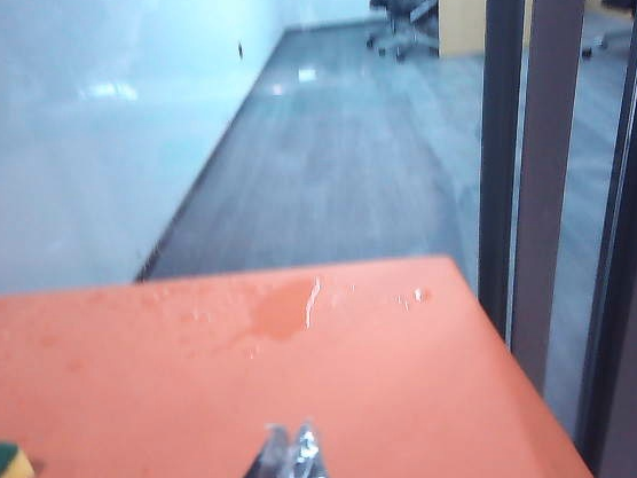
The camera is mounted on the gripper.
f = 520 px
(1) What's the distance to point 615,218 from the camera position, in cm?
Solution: 46.4
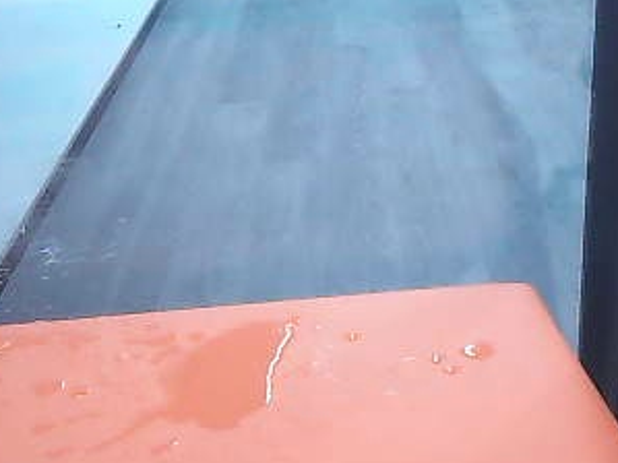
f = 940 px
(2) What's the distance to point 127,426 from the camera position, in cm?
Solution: 42.2
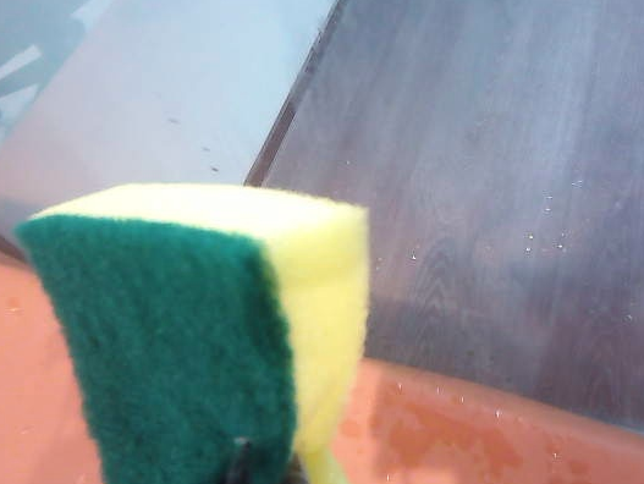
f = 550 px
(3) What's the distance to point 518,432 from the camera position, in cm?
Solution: 30.6
